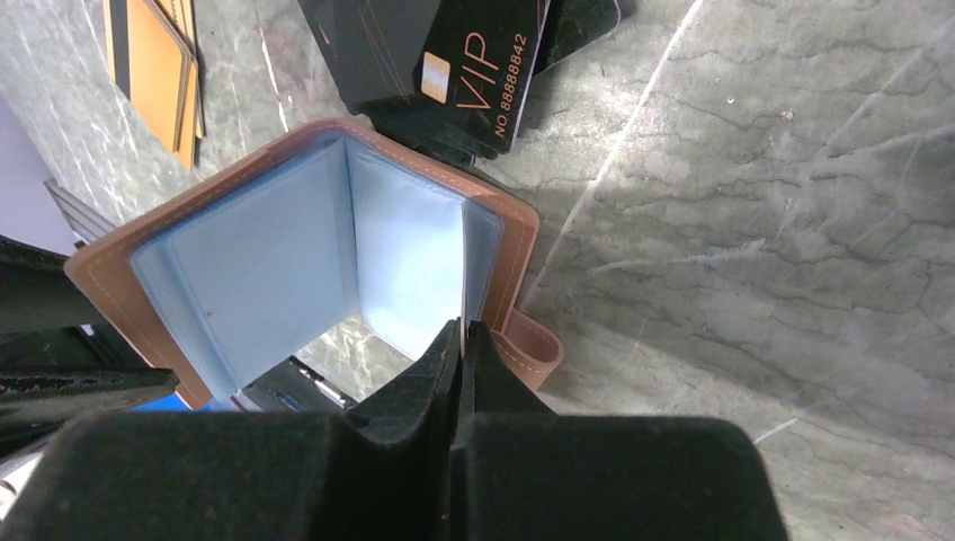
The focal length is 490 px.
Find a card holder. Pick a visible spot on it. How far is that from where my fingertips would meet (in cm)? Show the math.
Where the fingertips would meet: pixel (467, 329), depth ≈ 14.9 cm
Card holder: pixel (313, 239), depth ≈ 17.8 cm
Forward = object depth - fingertip depth = 17.8 - 14.9 = 2.9 cm
Right of the fingertips ≈ -5.7 cm
Down from the fingertips ≈ -2.9 cm
Total distance = √(forward² + right² + down²) = √(2.9² + (-5.7)² + (-2.9)²) = 7.0 cm
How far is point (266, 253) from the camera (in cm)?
16.7
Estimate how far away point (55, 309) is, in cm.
13.8
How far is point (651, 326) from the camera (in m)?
0.136
